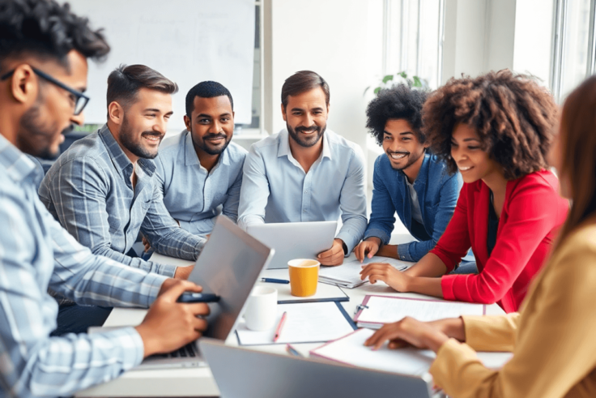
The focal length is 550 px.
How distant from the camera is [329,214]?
100 inches

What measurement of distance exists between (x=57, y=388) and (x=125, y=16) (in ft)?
13.4

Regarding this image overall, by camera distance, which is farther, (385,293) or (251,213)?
(251,213)

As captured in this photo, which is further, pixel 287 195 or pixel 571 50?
pixel 571 50

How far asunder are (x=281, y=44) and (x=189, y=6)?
851 millimetres

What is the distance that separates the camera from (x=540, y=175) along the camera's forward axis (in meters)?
1.59

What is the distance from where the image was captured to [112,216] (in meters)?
1.89

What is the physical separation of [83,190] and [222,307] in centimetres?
87

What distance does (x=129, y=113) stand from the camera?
2.04 meters

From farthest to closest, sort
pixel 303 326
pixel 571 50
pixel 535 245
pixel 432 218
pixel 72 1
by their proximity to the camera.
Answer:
pixel 72 1 > pixel 571 50 > pixel 432 218 > pixel 535 245 > pixel 303 326

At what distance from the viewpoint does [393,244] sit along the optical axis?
2.02 metres

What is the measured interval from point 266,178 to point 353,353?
1.45 meters

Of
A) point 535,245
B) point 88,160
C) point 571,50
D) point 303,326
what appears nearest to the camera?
point 303,326

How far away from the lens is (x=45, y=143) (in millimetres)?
1049

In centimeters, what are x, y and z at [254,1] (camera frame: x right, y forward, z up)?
(-36, 462, 165)

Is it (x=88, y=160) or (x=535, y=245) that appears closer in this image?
(x=535, y=245)

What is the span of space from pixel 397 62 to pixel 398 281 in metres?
4.64

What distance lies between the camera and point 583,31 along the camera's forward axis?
9.53 ft

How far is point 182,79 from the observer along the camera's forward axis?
4.60 metres

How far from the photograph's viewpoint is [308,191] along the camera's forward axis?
2.49 metres

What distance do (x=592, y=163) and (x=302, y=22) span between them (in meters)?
4.35

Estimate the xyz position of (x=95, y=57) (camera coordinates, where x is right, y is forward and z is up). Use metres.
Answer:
(-0.43, 1.16, 0.30)

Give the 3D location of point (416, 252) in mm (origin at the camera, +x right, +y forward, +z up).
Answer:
(400, 1871, -180)
